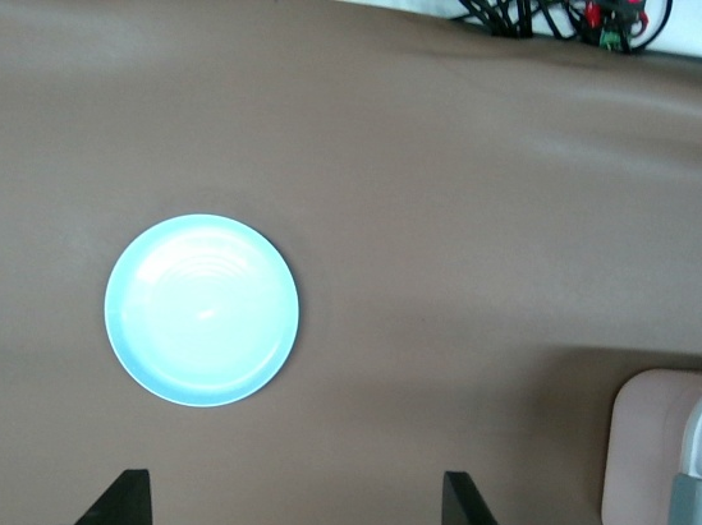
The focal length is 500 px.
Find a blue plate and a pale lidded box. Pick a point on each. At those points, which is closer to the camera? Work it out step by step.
Blue plate: pixel (202, 311), depth ≈ 48.9 cm
Pale lidded box: pixel (669, 474), depth ≈ 39.6 cm
Depths: 39.6 < 48.9
Closer: pale lidded box
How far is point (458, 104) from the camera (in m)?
0.493
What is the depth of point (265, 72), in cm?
48.4
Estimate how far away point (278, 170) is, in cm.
48.9
